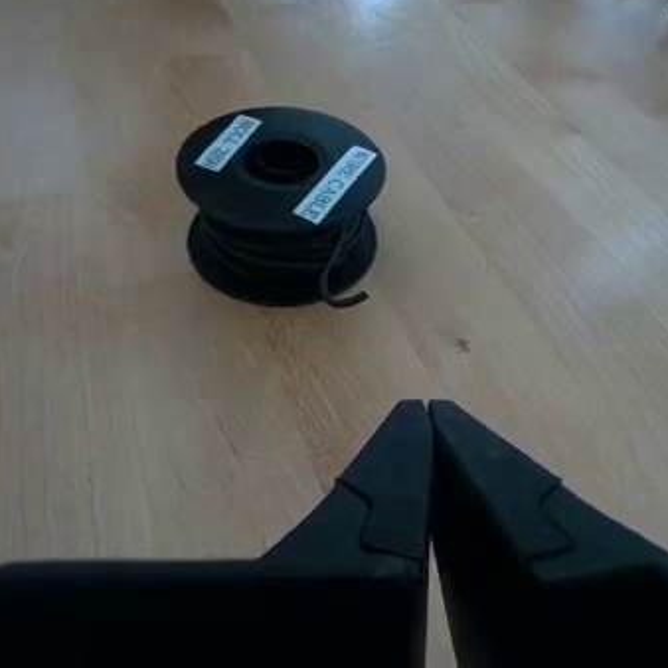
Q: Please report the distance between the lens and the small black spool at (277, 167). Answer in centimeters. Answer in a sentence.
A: The camera sees the small black spool at (277, 167) at a depth of 21.5 centimeters.
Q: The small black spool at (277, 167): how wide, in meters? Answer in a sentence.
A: In reality, the small black spool at (277, 167) is 0.051 meters wide.
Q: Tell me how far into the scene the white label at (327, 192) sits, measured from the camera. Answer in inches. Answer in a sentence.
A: In this image, the depth of the white label at (327, 192) is roughly 7.9 inches.
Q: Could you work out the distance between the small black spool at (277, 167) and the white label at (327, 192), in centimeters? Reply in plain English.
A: Straight-line distance, the small black spool at (277, 167) to the white label at (327, 192): 2.5 centimeters.
